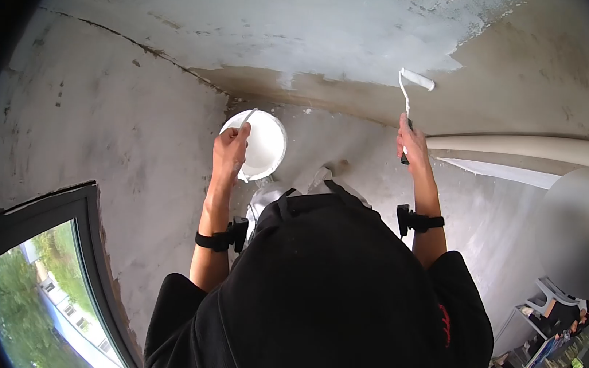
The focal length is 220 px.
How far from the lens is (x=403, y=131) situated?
44.8 centimetres

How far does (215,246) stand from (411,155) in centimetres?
42.9

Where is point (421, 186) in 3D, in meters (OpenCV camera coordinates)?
(0.264, 0.000, 0.416)

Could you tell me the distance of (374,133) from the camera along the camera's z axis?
141.0 centimetres

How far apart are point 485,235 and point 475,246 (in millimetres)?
153

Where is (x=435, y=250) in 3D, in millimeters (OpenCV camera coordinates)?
(297, 136, 389)

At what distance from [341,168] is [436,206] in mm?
1068

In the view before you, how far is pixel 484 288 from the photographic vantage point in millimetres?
1561

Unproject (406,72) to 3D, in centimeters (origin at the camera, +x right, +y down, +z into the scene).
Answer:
(30.1, -32.1, 51.5)

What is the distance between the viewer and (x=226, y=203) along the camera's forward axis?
39.2 centimetres

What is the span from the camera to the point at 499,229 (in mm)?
1424

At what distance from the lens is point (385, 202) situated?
1.495 metres

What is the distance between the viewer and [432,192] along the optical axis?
1.323 ft

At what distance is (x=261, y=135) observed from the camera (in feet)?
2.220

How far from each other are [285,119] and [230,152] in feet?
3.779

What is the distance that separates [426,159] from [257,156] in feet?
1.580

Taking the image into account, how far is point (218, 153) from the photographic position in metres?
0.396
